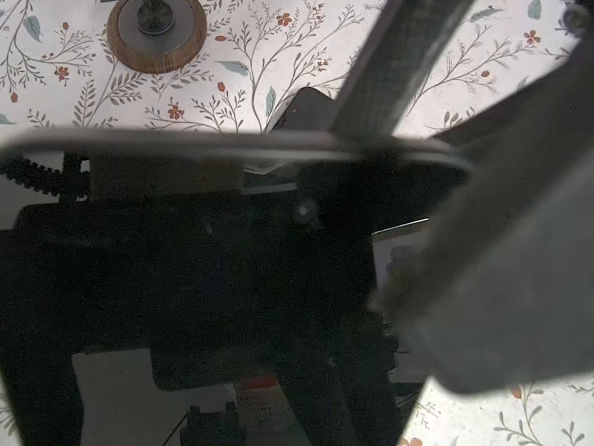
depth at the surface at (131,79) = 329 mm.
the surface at (67,57) range from camera = 326 mm.
the surface at (304,104) range from camera = 338 mm.
measured depth of the surface at (307,36) = 376 mm.
depth at the surface at (404,103) = 72 mm.
